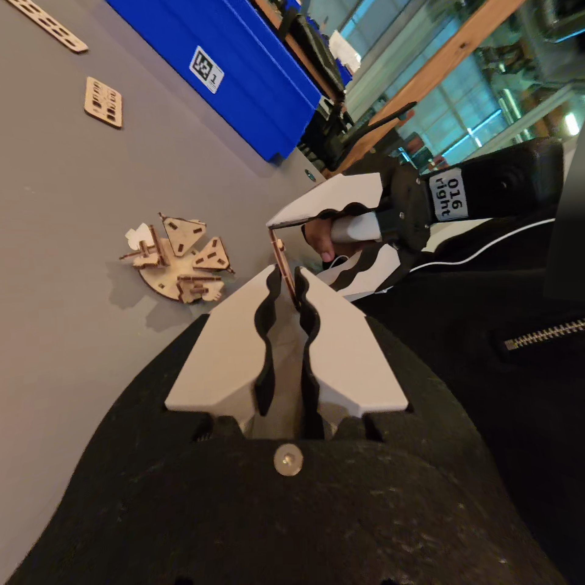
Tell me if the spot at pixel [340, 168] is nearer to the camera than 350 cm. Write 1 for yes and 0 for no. 1
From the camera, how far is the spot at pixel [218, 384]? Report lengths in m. 0.069 m
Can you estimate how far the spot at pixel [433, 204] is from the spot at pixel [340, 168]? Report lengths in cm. 265.7 cm
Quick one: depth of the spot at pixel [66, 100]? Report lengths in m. 0.191 m
